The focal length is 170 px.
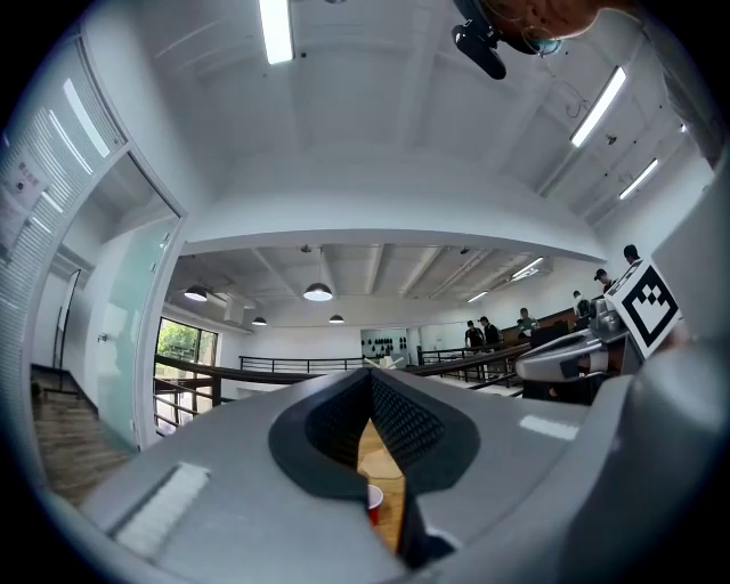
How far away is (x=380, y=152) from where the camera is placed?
197.7cm

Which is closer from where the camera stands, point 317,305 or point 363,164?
point 363,164

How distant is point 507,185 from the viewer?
6.814 ft

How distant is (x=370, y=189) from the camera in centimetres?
167.4

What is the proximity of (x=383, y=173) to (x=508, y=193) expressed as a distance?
1.964 m

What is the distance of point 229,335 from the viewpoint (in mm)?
5406

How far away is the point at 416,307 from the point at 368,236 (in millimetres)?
5857

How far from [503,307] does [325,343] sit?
23.149 ft

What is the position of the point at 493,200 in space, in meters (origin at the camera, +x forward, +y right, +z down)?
(1.865, 1.684, -1.168)

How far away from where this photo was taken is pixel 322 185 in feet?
5.462

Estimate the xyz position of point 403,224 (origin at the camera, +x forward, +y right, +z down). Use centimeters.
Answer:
(151.4, 32.5, -58.0)

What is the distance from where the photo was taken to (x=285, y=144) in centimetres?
175.9

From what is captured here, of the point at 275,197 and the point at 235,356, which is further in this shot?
the point at 235,356

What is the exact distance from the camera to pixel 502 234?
5.351ft

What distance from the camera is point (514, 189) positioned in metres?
2.075

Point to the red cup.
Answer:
(375, 500)

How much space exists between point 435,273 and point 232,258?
237.39 inches
